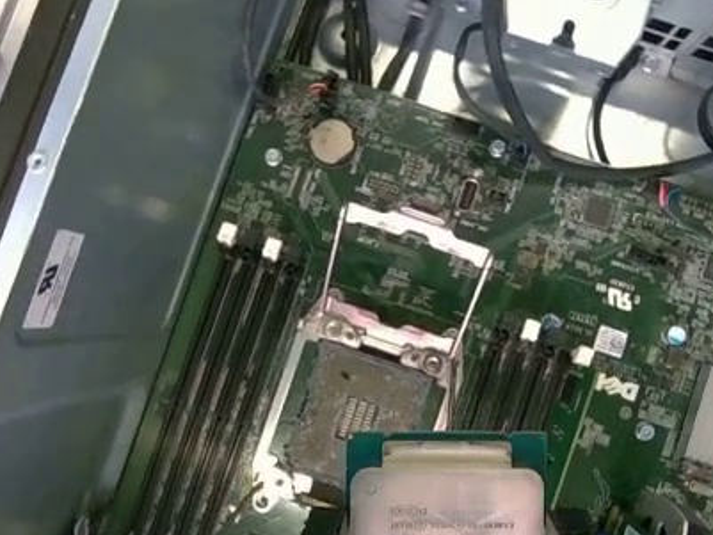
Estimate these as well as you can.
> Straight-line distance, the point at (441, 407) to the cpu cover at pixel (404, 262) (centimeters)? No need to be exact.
7 cm
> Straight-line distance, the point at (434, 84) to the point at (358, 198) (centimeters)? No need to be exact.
7 cm
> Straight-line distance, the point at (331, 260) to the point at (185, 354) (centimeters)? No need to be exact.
8 cm
